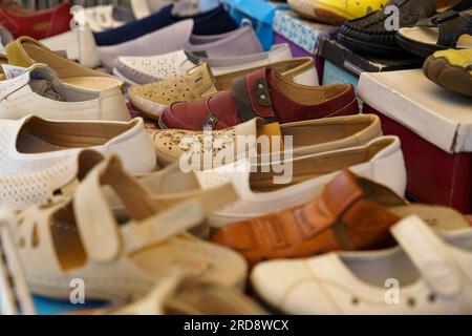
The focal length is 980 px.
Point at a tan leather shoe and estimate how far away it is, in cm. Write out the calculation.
Location: (254, 127)
Opposite edges: (155, 146), (380, 129)
Span in the image = √((380 - 155)² + (146 - 129)²) = 226 px
True span ≈ 25.5 cm
Distance from the camera = focal length · true span / span in the image = 980 · 25.5 / 226 = 110.6 cm
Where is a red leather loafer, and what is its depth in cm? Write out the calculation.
Location: (262, 104)
Opposite edges: (162, 114), (355, 93)
Span in the image = √((355 - 162)² + (114 - 93)²) = 194 px
True span ≈ 23.3 cm
Distance from the camera = focal length · true span / span in the image = 980 · 23.3 / 194 = 117.7 cm
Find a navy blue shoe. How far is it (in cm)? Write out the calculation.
Location: (165, 20)
Opposite edges: (93, 35), (231, 18)
Span in the image = √((231 - 93)² + (35 - 18)²) = 139 px
True span ≈ 24.5 cm
Distance from the camera = focal length · true span / span in the image = 980 · 24.5 / 139 = 172.7 cm
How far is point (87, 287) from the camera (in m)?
0.882
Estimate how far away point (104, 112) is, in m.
1.176
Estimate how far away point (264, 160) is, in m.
1.020
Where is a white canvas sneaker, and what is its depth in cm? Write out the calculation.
Location: (302, 179)
Opposite edges: (201, 187), (401, 158)
Span in the image = √((401 - 201)² + (187 - 158)²) = 202 px
True span ≈ 20.2 cm
Distance from the camera = focal length · true span / span in the image = 980 · 20.2 / 202 = 98.0 cm
